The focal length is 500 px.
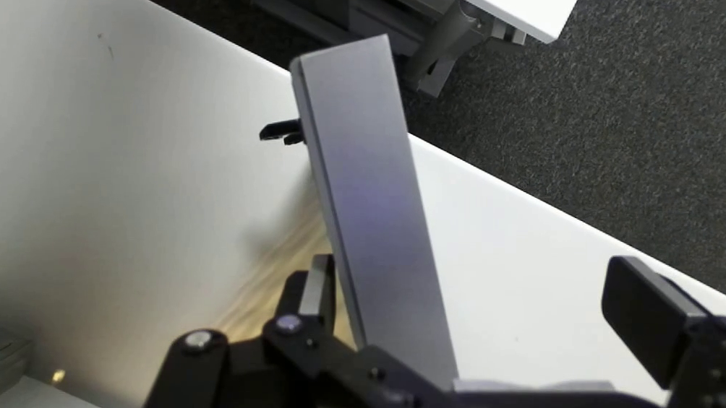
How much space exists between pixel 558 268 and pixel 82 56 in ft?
1.324

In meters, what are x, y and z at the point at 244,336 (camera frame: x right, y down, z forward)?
(-0.095, 0.107, 0.396)

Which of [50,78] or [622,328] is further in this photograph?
[50,78]

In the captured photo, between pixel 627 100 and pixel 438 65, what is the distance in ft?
1.807

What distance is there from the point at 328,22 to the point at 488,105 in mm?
464

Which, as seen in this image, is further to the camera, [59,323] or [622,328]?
[59,323]

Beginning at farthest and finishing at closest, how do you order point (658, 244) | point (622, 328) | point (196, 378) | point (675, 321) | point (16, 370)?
point (658, 244) > point (16, 370) > point (622, 328) > point (675, 321) > point (196, 378)

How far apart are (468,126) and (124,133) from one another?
1054mm

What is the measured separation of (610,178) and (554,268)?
109.2cm

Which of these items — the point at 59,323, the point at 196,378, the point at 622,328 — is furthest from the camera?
the point at 59,323

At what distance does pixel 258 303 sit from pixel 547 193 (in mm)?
1127

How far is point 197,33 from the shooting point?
37.2 centimetres

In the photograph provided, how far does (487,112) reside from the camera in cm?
131.2

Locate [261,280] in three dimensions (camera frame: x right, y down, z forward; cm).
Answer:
(-8.0, 6.1, 39.3)

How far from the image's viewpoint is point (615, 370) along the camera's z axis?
418 mm

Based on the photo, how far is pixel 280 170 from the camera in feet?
1.262

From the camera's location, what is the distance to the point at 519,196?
15.68 inches

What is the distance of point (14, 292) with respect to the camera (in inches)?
15.16

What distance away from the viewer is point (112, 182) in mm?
380

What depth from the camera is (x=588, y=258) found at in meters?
0.406

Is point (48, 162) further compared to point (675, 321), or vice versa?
point (48, 162)

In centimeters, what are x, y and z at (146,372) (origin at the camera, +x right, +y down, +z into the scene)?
(-17.3, 13.6, 39.7)

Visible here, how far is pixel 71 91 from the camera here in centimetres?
37.1
